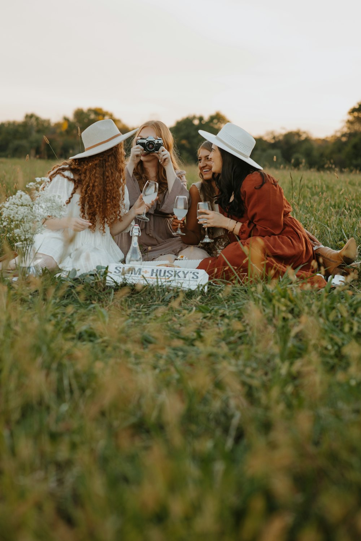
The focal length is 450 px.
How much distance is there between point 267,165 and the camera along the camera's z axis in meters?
10.8

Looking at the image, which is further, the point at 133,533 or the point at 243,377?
the point at 243,377

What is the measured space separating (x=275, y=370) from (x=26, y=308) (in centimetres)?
144

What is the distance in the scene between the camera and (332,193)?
6.21m

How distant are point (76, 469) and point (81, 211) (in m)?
2.47

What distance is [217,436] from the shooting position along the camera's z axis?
4.83ft

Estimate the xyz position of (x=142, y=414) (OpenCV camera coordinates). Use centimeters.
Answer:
(-14, 53, 166)

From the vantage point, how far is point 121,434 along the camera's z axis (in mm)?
1466

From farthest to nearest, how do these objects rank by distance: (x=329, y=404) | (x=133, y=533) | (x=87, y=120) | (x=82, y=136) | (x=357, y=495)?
(x=87, y=120), (x=82, y=136), (x=329, y=404), (x=357, y=495), (x=133, y=533)

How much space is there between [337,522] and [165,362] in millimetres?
1021

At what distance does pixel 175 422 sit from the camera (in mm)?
1458

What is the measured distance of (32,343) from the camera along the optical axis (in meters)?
1.88

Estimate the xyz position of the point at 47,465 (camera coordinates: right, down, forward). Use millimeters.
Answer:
(-414, 610, 1403)

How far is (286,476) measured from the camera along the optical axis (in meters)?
1.32

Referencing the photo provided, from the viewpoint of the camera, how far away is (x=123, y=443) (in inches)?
54.1

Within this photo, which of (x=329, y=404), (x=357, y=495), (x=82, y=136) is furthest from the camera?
(x=82, y=136)

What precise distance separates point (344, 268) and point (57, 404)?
282cm

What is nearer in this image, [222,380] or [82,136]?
[222,380]

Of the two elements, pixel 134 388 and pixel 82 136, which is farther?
pixel 82 136

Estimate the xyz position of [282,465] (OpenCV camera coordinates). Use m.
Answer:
(0.29, 0.55, 1.26)

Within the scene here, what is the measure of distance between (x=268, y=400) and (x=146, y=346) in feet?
2.66

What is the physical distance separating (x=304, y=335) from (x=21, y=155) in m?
18.0

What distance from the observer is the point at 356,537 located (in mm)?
1165
